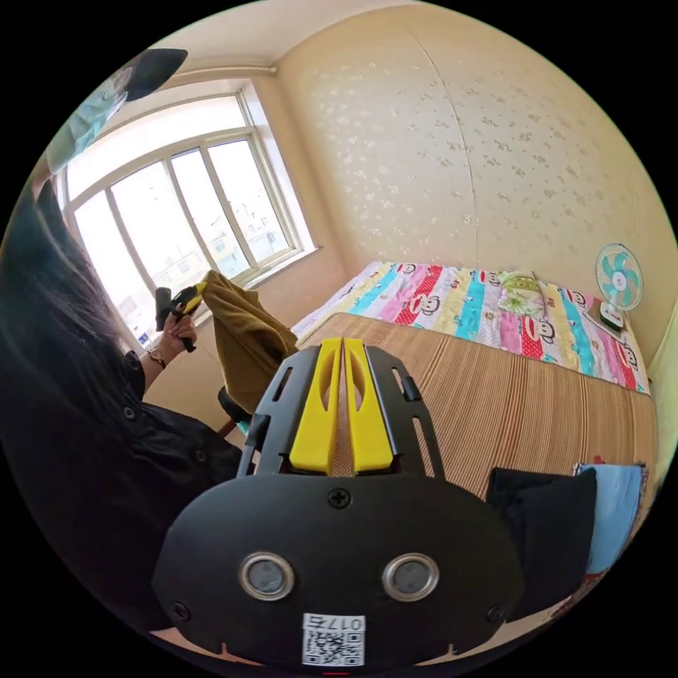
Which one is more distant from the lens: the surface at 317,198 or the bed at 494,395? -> The surface at 317,198 is further.
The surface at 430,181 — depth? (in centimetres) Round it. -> The depth is 105 centimetres.
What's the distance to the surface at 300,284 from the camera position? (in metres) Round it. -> 1.87 metres from the camera.
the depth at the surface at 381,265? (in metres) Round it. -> Roughly 1.78 metres.
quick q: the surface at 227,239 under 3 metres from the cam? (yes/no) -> Yes
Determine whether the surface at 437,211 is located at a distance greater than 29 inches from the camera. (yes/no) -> Yes
